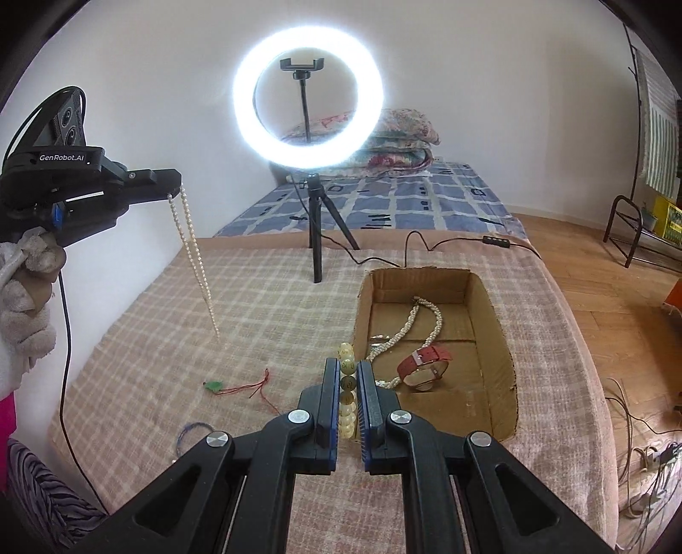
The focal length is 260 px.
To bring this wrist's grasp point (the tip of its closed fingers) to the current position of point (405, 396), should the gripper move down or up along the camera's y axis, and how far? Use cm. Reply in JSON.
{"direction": "down", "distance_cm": 8.0}

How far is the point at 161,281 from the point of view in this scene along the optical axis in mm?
593

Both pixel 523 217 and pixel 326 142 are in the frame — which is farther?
pixel 523 217

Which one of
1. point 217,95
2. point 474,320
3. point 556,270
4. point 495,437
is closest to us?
point 495,437

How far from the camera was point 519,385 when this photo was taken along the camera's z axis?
0.892ft

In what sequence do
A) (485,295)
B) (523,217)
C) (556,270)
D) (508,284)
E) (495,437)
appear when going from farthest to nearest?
1. (523,217)
2. (556,270)
3. (508,284)
4. (485,295)
5. (495,437)

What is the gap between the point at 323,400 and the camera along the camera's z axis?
0.09m

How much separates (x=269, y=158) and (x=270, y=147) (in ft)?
0.07

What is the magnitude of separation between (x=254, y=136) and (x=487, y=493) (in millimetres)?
529

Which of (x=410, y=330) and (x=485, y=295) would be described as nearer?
(x=485, y=295)

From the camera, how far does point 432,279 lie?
0.39 metres

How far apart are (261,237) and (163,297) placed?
31.4 cm

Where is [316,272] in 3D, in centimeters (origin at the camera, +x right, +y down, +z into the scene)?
(-5.1, -4.6, 51.1)

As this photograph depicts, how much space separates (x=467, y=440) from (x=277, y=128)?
1.48m

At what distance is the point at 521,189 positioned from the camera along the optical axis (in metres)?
1.34

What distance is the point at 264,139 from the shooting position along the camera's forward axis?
401 mm

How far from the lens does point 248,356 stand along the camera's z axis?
0.37 meters

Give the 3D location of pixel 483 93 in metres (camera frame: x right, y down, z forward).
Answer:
(0.831, -1.202, 1.036)

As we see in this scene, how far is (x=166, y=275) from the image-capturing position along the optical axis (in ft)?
2.01

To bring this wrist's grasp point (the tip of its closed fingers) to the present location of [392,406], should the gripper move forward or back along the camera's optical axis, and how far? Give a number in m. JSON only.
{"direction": "back", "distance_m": 0.047}

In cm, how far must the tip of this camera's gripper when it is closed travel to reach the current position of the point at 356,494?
18.4

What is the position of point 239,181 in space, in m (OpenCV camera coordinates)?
(-0.429, -0.476, 0.953)

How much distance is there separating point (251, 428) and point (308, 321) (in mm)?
193

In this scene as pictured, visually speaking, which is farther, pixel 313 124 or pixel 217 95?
pixel 313 124

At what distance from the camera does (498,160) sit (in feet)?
4.20

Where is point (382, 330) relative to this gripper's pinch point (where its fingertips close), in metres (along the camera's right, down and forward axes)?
(0.056, 0.013, 0.247)

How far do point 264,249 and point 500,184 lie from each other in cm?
155.8
